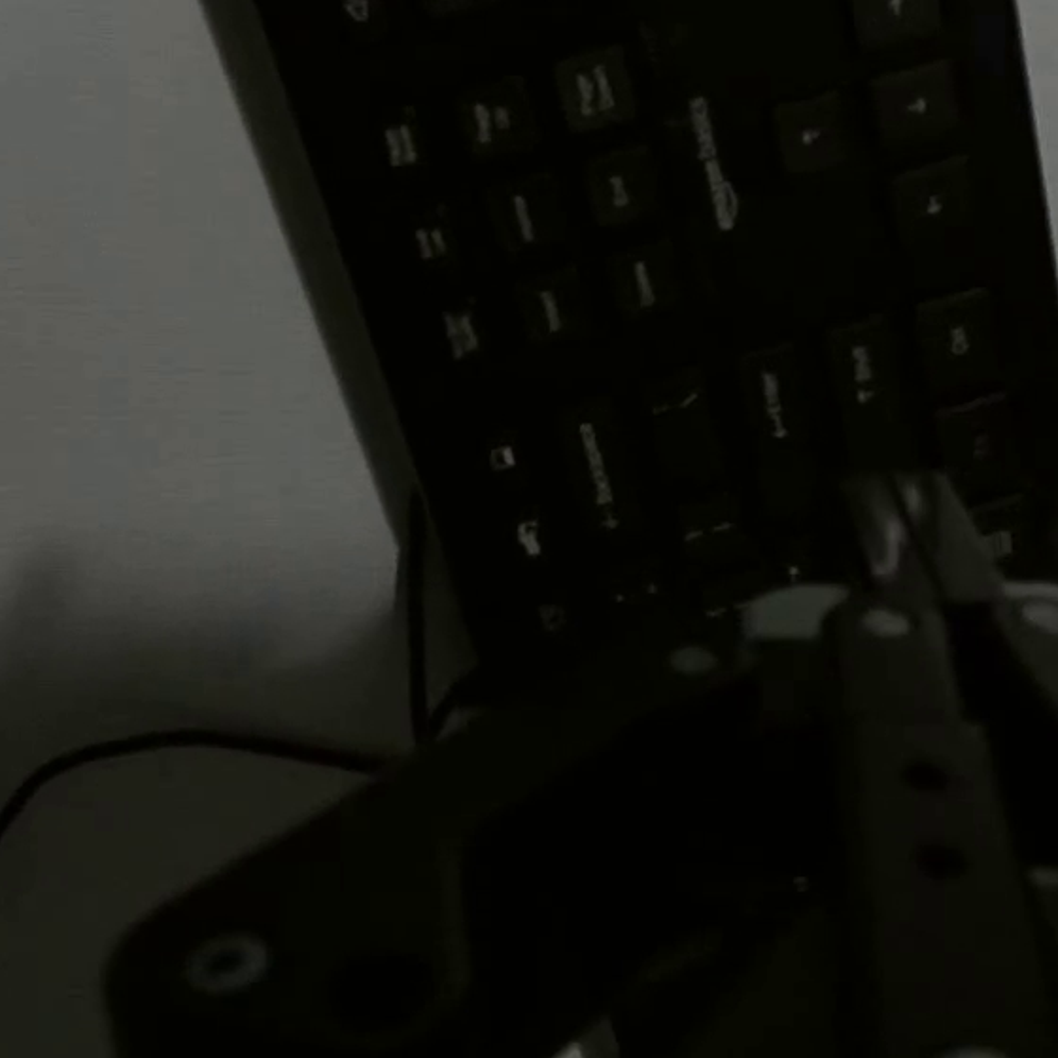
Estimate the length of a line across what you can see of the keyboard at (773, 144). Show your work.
Actual span ≈ 13.9 cm
Edge pixels: (320, 212), (1030, 106)
Span in pixels = √((1030 − 320)² + (212 − 106)²) = 718 px
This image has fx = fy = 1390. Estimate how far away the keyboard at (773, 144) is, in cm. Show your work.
Depth = focal length × actual span / span in pixels = 1390 × 13.9 / 718 = 26.9 cm
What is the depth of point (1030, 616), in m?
0.128
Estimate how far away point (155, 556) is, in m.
0.321
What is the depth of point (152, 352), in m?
0.302
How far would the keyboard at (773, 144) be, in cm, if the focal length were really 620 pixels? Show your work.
Depth = focal length × actual span / span in pixels = 620 × 13.9 / 718 = 12.0 cm
